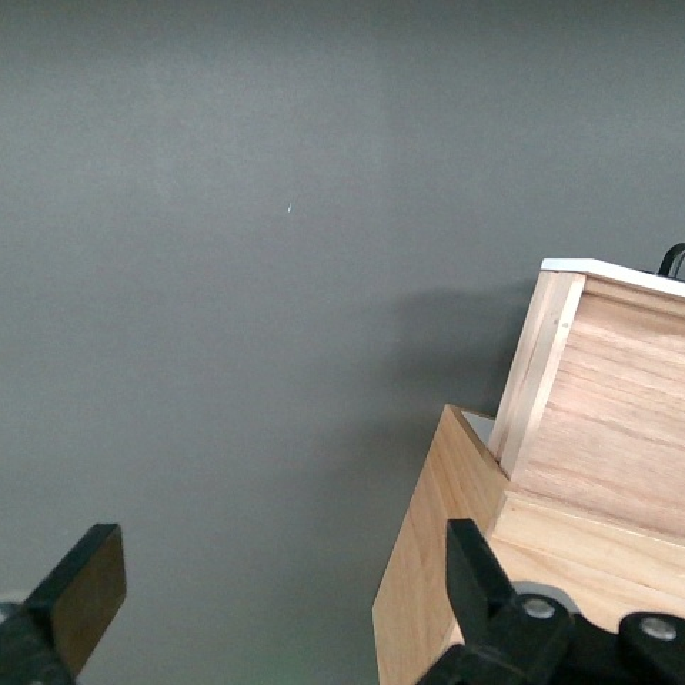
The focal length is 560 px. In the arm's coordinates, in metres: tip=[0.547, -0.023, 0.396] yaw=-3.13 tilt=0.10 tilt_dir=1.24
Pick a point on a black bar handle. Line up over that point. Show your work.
Black bar handle: at (678, 253)
Where the gripper would land: (325, 337)
Gap right in the picture ≈ 0.262 m
Gap up in the picture ≈ 0.082 m
Picture right, in the arm's axes = (cos(yaw), sin(yaw)) = (cos(-3.13), sin(-3.13)) = (-1.000, -0.012)
Picture up, in the arm's axes = (-sin(yaw), cos(yaw)) = (0.012, -1.000)
Move = gap right * picture right + gap up * picture up = 0.262 * (-1.000, -0.012) + 0.082 * (0.012, -1.000) = (-0.261, -0.085) m
New position = tip + move = (0.547, -0.023) + (-0.261, -0.085) = (0.286, -0.108) m
Distance to move = sqrt((-0.261)^2 + (-0.085)^2) = 0.274 m
Lined up already (within 0.02 m)? 0.274 >= 0.02, so no
